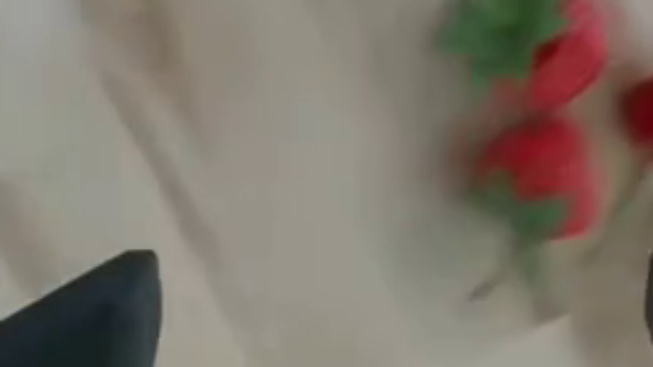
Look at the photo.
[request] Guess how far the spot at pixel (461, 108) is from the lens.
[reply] approximately 0.218 m
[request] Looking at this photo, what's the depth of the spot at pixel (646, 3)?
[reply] approximately 0.219 m
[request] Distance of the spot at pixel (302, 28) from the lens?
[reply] approximately 0.204 m
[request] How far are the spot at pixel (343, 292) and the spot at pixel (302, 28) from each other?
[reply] approximately 0.077 m
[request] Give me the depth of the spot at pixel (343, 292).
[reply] approximately 0.231 m
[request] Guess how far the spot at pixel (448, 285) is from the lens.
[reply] approximately 0.236 m
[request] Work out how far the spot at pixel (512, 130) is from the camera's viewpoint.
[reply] approximately 0.211 m
